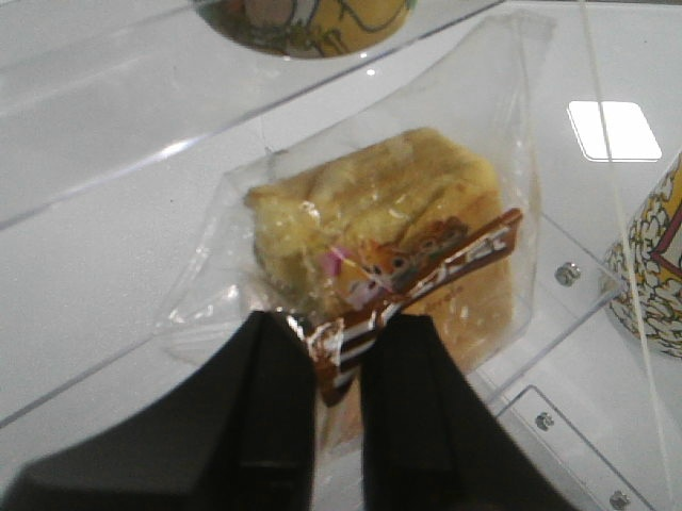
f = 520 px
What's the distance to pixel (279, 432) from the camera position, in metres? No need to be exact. About 0.08 m
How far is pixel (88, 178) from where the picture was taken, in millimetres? About 356 mm
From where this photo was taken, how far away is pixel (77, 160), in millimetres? About 364 mm
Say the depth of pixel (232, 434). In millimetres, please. About 77 mm
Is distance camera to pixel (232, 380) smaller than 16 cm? Yes
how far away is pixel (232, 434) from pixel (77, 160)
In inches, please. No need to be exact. About 13 in
